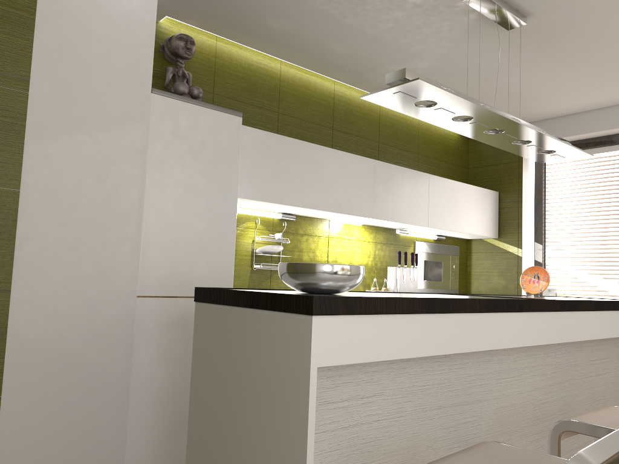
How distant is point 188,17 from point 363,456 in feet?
8.36

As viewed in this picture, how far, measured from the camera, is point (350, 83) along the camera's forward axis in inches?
159

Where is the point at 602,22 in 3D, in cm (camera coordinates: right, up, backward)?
(163, 116, -298)

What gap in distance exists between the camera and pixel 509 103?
4.33m

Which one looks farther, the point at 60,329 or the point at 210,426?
the point at 60,329

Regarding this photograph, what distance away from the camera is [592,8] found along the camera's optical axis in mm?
2826

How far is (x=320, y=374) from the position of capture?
176 cm

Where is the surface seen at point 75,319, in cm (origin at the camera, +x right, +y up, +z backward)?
(-103, -39, -235)

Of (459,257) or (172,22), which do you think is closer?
(172,22)

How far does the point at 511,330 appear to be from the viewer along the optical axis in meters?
2.16

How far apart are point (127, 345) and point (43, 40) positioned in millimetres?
1398

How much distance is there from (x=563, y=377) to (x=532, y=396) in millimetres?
349

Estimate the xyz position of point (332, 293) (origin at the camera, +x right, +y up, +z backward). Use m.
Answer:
(0.08, -0.22, -1.90)

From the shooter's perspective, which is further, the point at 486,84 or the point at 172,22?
the point at 486,84

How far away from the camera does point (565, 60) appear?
3.48 metres

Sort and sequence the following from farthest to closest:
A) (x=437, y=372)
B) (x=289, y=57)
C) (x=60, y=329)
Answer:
(x=289, y=57)
(x=60, y=329)
(x=437, y=372)

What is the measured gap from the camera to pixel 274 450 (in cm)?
155

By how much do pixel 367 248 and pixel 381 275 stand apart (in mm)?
279

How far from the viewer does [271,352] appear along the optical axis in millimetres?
1595

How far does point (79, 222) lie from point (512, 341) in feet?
6.29

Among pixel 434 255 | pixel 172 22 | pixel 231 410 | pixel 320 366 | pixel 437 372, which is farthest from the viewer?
pixel 434 255

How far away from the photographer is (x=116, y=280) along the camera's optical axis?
2476 mm

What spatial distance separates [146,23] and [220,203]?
3.14ft
